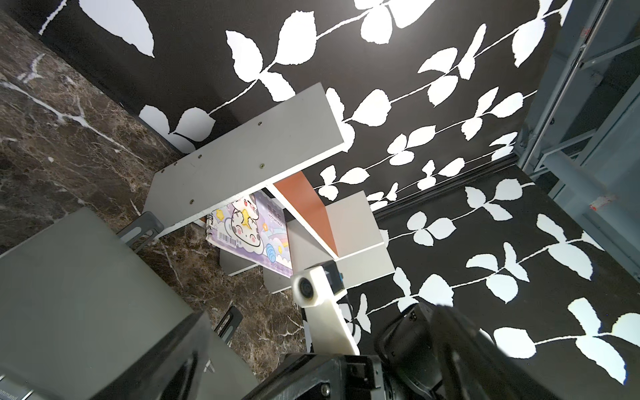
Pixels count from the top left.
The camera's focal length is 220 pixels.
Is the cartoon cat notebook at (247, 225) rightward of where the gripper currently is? no
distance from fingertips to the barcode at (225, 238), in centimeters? 31
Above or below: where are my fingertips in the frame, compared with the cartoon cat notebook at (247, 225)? below
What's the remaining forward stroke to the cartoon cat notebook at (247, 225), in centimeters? 31
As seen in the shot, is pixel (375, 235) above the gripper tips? yes
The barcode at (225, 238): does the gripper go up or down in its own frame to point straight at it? down
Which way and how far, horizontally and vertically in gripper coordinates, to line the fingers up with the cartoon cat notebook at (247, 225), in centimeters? left: 13 / down: 16
